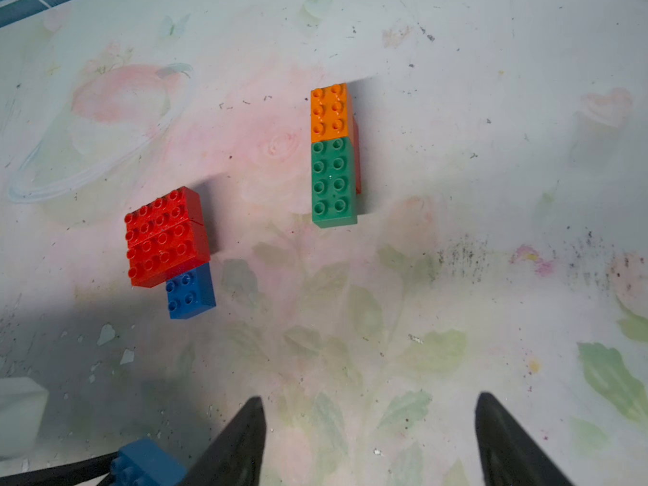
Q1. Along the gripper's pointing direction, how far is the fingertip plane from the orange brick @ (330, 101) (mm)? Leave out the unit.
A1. 224

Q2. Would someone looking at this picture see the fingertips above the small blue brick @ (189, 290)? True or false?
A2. false

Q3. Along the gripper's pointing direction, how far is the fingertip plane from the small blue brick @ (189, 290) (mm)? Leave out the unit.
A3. 165

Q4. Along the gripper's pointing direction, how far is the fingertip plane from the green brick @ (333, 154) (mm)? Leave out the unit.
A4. 193

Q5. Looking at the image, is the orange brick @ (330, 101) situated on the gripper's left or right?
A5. left

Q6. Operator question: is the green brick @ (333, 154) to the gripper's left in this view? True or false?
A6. true

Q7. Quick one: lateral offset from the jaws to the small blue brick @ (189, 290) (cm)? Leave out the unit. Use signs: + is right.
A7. -15

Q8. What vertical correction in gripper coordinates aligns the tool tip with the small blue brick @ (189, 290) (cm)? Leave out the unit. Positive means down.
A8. 9

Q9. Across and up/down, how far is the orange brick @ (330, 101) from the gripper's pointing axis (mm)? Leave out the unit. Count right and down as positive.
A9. -29, -51

